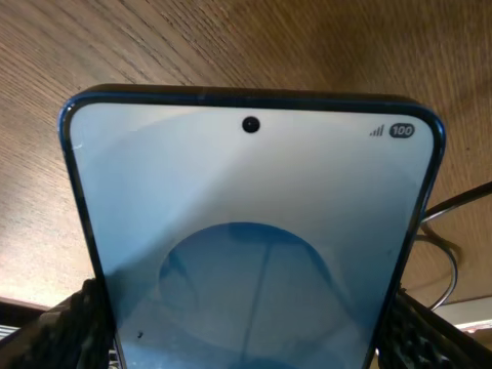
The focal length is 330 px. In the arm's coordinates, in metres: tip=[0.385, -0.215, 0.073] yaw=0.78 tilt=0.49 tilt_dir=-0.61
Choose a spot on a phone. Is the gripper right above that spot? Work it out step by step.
Phone: pixel (250, 189)
Where the gripper would land: (249, 303)
Offset right in the picture ≈ 0.001 m
Offset up in the picture ≈ 0.040 m
Picture right, in the arm's axes = (cos(yaw), sin(yaw)) = (cos(0.78), sin(0.78)) = (0.711, 0.703)
Picture up, in the arm's axes = (-sin(yaw), cos(yaw)) = (-0.703, 0.711)
Move = offset right × picture right + offset up × picture up = 0.001 × (0.711, 0.703) + 0.040 × (-0.703, 0.711) = (-0.027, 0.029) m
Goal = tip + move = (0.385, -0.215) + (-0.027, 0.029) = (0.358, -0.186) m
Distance to move = √((-0.027)² + 0.029²) = 0.040 m
Lined up (within 0.02 m)? 0.040 ≥ 0.02, so no
